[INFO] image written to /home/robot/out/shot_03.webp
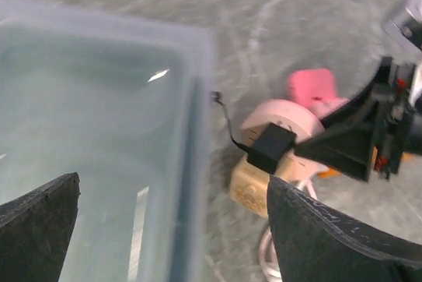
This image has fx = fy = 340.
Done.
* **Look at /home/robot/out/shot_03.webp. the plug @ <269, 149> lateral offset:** 9.2 centimeters to the right.
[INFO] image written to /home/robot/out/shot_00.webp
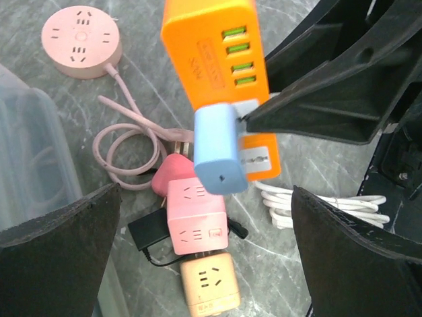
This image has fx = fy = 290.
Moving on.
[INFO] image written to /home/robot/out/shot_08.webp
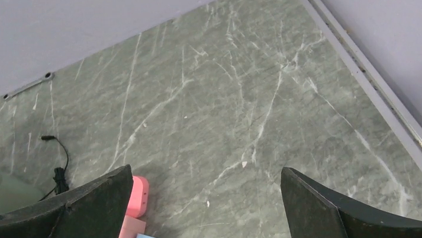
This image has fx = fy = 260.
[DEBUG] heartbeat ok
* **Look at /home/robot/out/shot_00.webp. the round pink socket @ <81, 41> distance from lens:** 39.1 centimeters.
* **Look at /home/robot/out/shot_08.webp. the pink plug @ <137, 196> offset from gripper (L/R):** 10.0 centimeters to the left.
